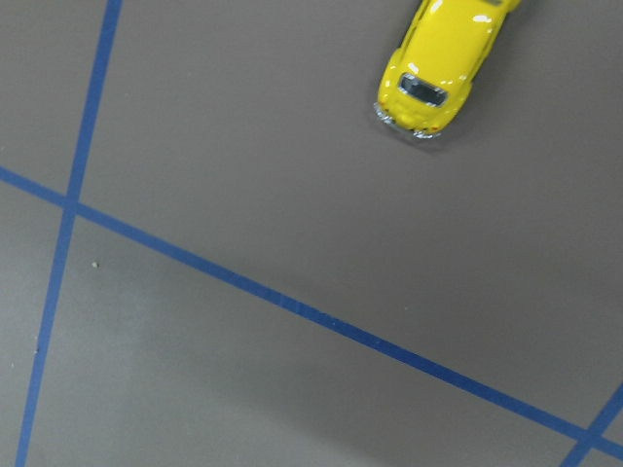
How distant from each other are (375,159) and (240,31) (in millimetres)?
114

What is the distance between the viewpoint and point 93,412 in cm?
38.6

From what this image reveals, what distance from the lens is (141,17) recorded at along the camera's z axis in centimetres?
28.5

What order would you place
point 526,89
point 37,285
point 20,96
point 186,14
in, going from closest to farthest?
point 526,89, point 186,14, point 20,96, point 37,285

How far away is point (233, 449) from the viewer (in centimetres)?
36.9

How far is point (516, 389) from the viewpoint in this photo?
30.7 centimetres

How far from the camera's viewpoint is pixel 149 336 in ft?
1.157

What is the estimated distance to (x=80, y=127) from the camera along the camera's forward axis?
31.3 centimetres

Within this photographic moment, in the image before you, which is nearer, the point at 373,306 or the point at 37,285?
the point at 373,306

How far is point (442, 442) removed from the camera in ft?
1.083

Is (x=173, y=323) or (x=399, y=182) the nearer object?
(x=399, y=182)

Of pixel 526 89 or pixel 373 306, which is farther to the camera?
pixel 373 306

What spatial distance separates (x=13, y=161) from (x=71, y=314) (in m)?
0.124

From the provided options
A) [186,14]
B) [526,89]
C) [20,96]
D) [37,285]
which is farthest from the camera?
[37,285]

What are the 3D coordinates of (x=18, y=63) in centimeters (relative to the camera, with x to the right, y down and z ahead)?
(-20.1, -11.8, 30.7)

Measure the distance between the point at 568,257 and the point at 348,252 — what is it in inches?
5.36

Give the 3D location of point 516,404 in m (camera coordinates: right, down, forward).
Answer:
(0.140, 0.116, 0.309)

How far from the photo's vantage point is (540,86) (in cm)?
25.5

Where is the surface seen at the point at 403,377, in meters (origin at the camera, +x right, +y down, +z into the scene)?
(0.065, 0.101, 0.321)

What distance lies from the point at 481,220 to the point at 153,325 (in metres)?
0.250

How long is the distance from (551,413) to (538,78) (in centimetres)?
21.9

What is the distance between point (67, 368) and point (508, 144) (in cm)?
37.7

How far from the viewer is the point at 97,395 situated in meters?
0.380
